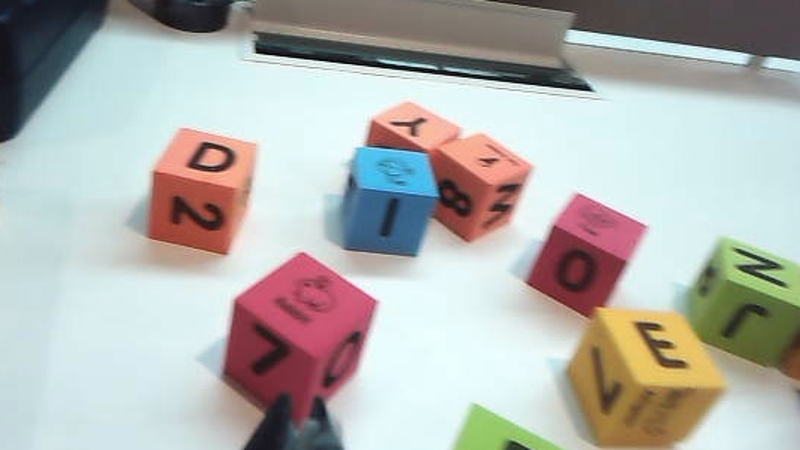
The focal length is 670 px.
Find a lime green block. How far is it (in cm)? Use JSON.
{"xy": [750, 298], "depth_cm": 40.7}
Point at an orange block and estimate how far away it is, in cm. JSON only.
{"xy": [204, 172], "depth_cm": 39.0}
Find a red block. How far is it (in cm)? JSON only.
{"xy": [303, 318], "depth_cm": 31.1}
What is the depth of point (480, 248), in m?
0.466
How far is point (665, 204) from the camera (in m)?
0.568
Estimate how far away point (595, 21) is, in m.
0.838
